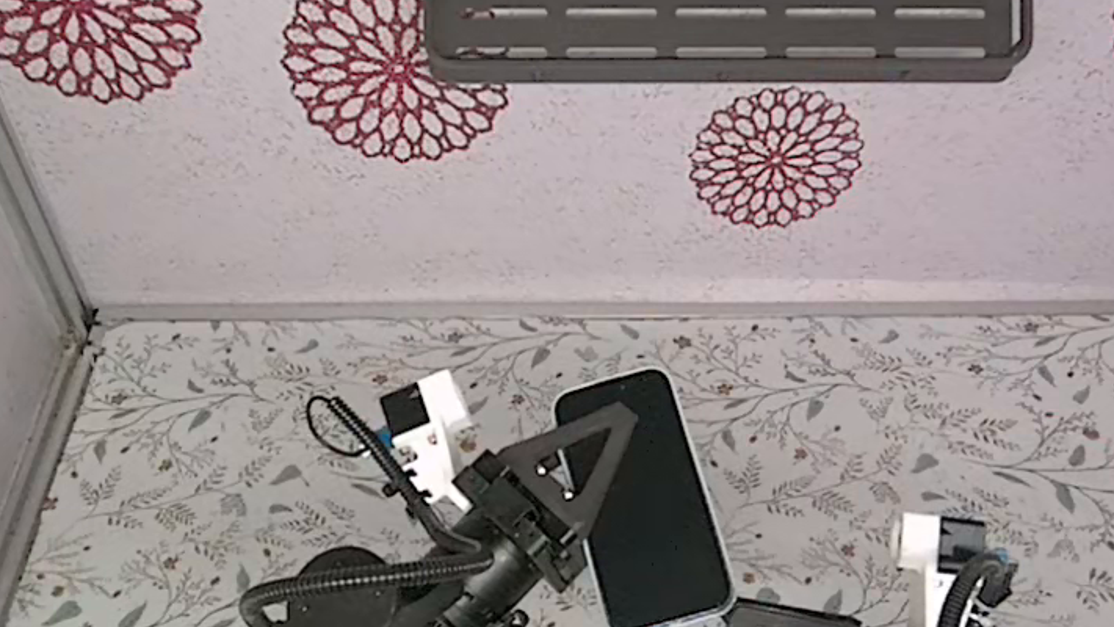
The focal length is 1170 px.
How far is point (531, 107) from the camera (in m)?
1.10
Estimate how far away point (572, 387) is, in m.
1.18
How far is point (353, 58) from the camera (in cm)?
104.9
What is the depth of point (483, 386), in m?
1.18
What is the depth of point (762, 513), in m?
1.08
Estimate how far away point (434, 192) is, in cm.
116.3
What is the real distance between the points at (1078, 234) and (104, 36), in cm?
97.5
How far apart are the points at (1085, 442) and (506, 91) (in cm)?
64.9
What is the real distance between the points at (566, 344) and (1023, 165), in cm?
48.7
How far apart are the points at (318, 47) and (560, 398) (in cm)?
52.7
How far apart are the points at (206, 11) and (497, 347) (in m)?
0.42
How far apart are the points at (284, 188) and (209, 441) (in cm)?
25.9
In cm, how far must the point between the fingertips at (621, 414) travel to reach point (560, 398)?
3.7
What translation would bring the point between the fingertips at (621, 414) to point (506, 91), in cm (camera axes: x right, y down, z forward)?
-9.1, -30.2, 40.0
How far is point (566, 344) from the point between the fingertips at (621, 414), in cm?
54.1
